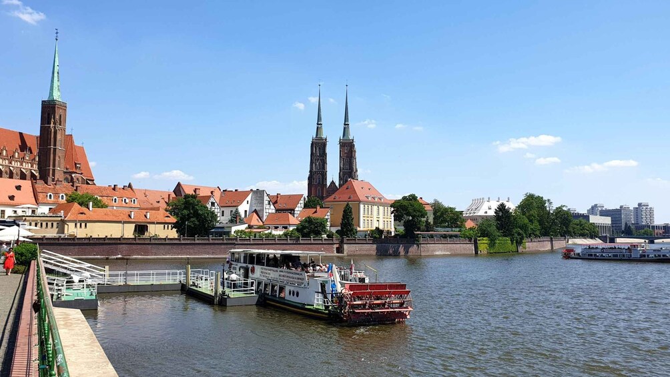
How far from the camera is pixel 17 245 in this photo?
4722cm

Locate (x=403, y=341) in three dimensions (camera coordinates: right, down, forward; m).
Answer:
(3.79, 8.51, 29.58)

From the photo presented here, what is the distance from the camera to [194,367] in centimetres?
2383

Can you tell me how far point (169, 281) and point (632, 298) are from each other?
43.1m

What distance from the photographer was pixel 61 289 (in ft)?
121

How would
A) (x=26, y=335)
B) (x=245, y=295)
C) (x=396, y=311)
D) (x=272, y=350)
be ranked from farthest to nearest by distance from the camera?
(x=245, y=295), (x=396, y=311), (x=272, y=350), (x=26, y=335)

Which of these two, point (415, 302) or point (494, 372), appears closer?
point (494, 372)

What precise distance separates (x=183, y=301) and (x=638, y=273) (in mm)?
66637

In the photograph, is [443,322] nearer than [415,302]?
Yes

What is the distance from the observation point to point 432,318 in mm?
36594

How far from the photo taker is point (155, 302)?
4059 centimetres

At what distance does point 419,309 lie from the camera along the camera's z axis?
132 ft

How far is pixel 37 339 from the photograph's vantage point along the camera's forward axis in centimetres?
1728

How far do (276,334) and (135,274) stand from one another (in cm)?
3418

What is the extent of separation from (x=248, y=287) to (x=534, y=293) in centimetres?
2753

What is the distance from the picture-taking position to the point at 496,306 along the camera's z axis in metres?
42.7

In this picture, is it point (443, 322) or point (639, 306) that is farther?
point (639, 306)

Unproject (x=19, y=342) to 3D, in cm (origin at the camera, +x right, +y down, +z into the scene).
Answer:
(-979, 479, 1656)

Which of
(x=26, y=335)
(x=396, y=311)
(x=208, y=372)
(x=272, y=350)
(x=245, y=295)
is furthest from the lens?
(x=245, y=295)

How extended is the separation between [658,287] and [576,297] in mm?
16860

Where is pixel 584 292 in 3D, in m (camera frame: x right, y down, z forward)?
(24.65, 10.30, 52.75)

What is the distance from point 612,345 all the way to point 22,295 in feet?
107

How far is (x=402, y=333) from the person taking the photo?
103 feet
